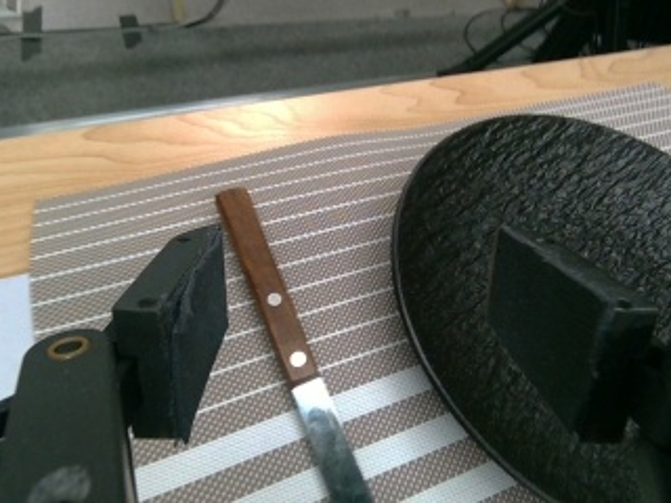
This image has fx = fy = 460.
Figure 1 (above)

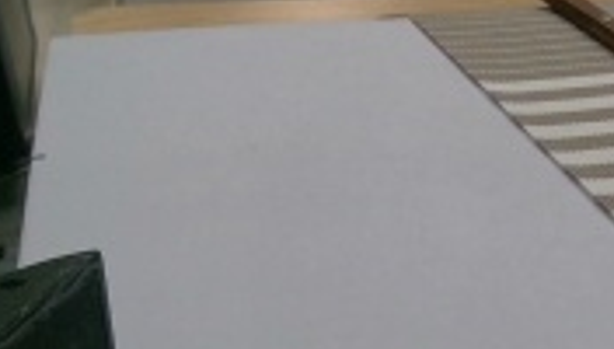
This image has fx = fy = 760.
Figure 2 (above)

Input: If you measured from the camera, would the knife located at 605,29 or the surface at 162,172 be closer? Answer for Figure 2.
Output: The surface at 162,172.
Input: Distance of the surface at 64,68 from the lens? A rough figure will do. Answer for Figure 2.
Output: 15 in.
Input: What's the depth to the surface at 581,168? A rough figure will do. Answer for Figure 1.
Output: 10 in.
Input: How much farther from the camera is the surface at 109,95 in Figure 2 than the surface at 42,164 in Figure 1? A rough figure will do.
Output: 4 in.
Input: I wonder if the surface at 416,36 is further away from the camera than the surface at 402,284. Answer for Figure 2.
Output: Yep.
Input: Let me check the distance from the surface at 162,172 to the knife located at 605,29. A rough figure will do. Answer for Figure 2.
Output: 10 in.
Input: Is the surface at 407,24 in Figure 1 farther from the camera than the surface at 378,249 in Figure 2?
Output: Yep.
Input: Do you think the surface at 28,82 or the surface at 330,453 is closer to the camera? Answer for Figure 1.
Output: The surface at 330,453.
